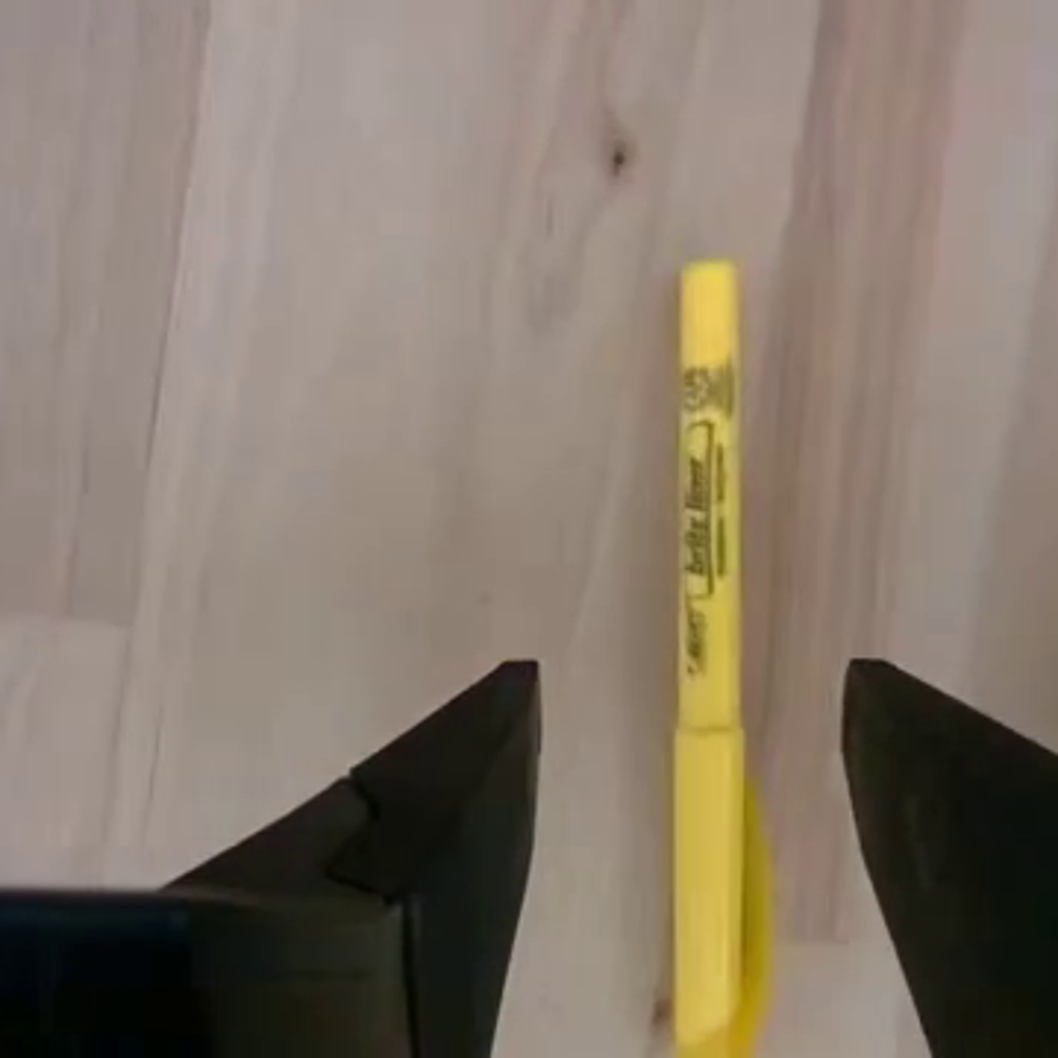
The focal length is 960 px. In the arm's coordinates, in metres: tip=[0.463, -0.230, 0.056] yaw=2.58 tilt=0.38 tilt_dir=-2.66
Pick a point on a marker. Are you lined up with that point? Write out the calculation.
Marker: pixel (700, 648)
Going straight down, the gripper lands at: (571, 642)
Error right in the image: about 0.019 m
Error up in the image: about 0.000 m
Image right, in the arm's axes = (cos(yaw), sin(yaw)) = (cos(2.58), sin(2.58)) = (-0.846, 0.533)
Image up, in the arm's axes = (-sin(yaw), cos(yaw)) = (-0.533, -0.846)
Move = error right * image right + error up * image up = 0.019 * (-0.846, 0.533) + 0.000 * (-0.533, -0.846) = (-0.016, 0.010) m
New position = tip + move = (0.463, -0.230) + (-0.016, 0.010) = (0.447, -0.220) m
Length of the move = sqrt((-0.016)^2 + 0.010^2) = 0.019 m
Lined up (within 0.02 m)? 0.019 < 0.02, so yes
